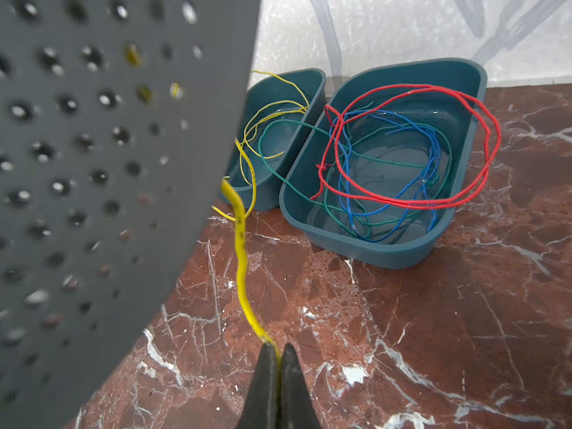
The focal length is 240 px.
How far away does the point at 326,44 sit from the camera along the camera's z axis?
0.431 meters

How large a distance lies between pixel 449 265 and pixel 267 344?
21.8cm

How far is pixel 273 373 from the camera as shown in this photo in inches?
2.95

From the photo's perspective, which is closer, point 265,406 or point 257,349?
point 265,406

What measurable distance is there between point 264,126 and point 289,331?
353mm

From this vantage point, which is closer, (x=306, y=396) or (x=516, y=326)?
(x=306, y=396)

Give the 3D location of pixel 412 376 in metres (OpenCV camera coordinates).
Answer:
(0.103, 0.124, 0.203)

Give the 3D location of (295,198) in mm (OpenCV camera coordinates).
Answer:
(11, -18, 289)

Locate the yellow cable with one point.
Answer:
(241, 260)

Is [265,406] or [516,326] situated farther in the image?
[516,326]

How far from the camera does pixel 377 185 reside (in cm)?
30.7

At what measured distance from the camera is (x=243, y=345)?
0.876 feet

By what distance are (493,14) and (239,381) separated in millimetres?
498

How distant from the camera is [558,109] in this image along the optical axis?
0.915ft

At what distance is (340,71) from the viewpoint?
1.499 feet

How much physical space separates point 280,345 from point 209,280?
0.446ft

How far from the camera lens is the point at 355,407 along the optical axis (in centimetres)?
20.5

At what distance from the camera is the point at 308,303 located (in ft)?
0.871

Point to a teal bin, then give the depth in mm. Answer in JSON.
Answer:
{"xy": [313, 107], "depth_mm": 346}
